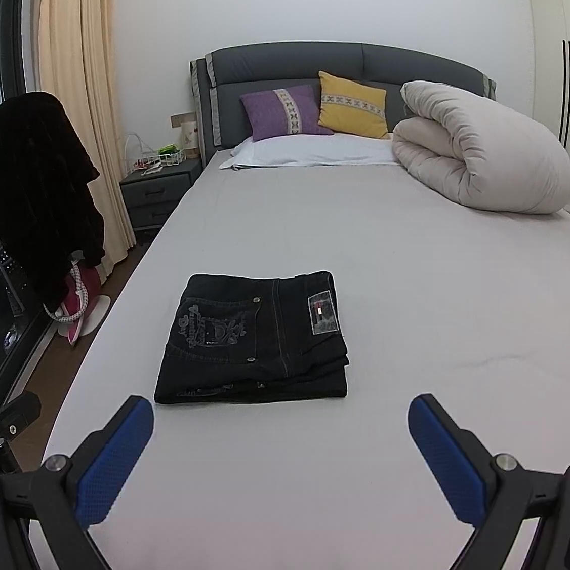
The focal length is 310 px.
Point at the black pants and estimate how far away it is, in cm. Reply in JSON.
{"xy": [254, 340], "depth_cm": 43.2}
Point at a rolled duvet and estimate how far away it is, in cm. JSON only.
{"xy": [482, 153], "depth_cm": 78.3}
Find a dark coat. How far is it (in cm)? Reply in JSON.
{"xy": [36, 193], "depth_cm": 95.2}
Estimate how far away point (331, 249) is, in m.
0.700
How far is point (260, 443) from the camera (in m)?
0.348
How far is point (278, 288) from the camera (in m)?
0.529
